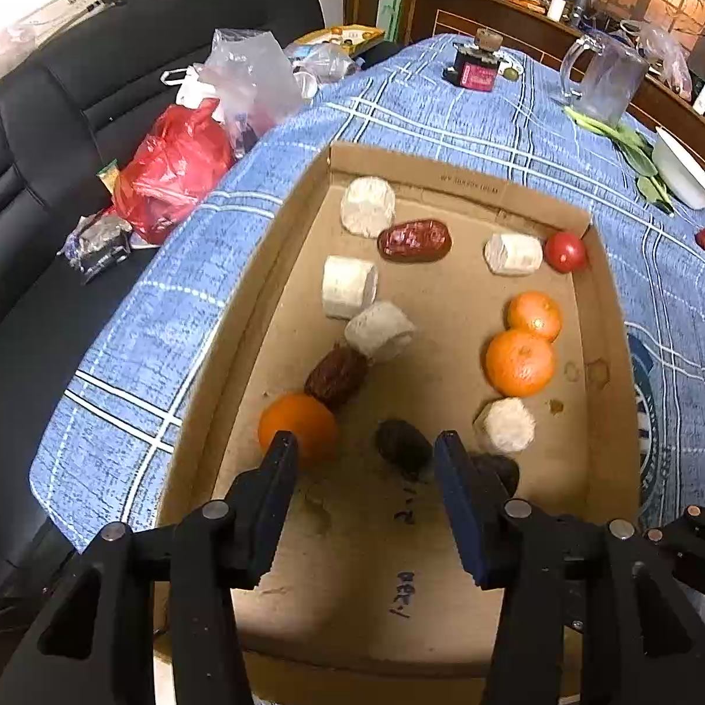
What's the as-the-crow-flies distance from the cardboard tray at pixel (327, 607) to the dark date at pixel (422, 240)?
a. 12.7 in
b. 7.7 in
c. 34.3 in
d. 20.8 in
b.
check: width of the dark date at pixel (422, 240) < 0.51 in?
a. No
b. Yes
a.
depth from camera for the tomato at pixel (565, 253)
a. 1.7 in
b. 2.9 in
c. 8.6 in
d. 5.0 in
c.
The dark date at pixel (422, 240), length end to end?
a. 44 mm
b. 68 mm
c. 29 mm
a.
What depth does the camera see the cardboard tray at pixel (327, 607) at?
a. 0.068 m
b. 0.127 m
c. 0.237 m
b.
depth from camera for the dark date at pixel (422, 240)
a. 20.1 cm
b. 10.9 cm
a.
